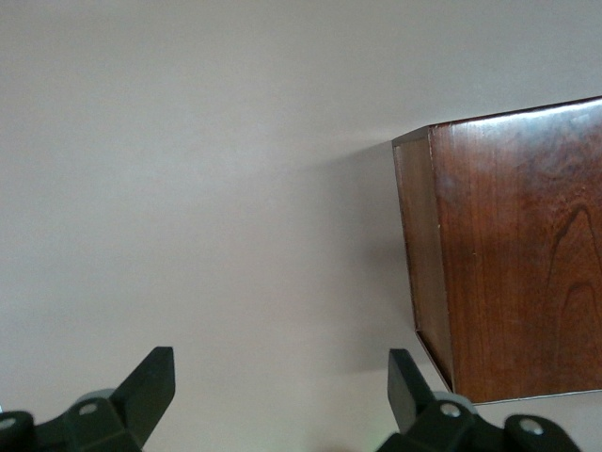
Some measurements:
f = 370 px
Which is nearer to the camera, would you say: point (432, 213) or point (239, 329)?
point (432, 213)

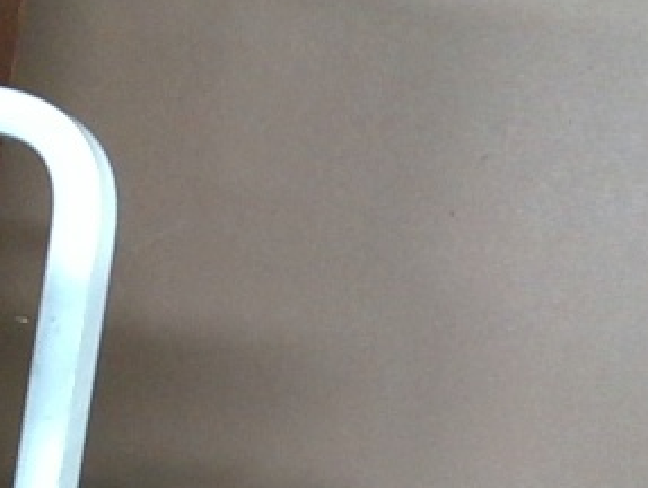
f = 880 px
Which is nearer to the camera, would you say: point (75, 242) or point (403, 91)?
point (75, 242)

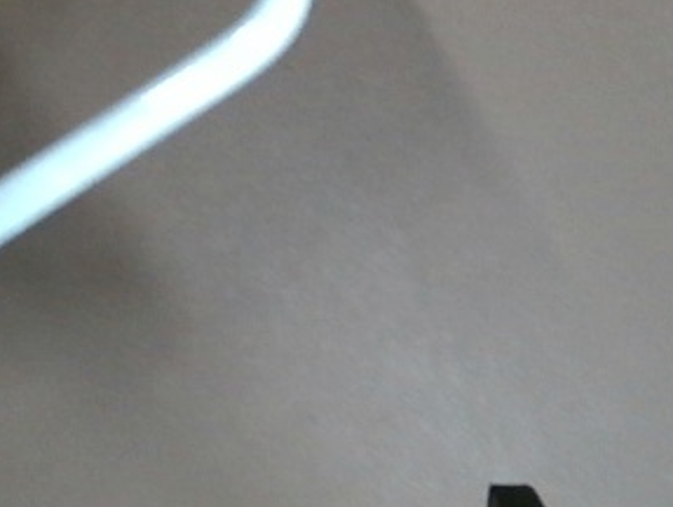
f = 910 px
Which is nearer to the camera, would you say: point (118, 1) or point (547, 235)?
point (118, 1)

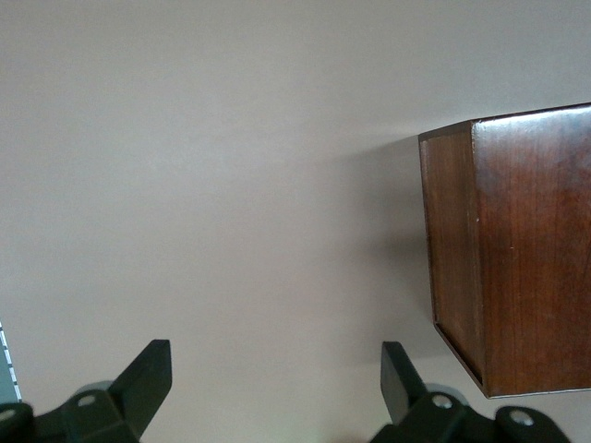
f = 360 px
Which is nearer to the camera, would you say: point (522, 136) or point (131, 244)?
point (522, 136)

